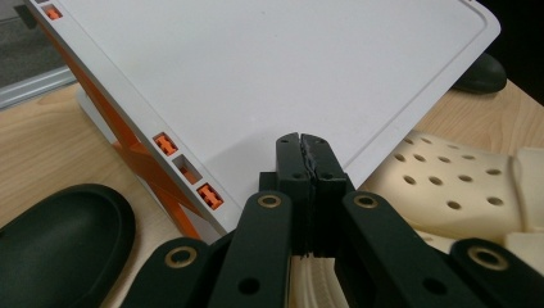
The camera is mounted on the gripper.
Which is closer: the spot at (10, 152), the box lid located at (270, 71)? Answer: box lid located at (270, 71)
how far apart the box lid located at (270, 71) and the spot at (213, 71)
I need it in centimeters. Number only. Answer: 2.7
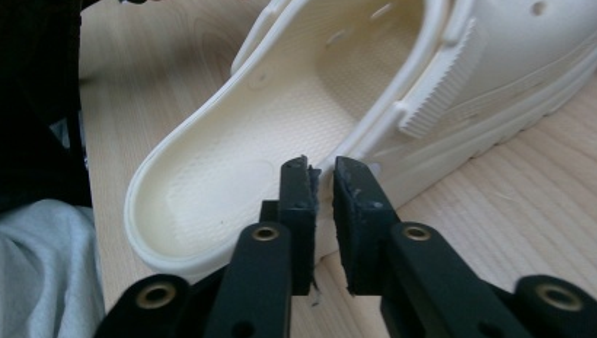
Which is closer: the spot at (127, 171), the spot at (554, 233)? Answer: spot at (554, 233)
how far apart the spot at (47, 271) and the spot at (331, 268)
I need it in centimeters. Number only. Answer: 17.9
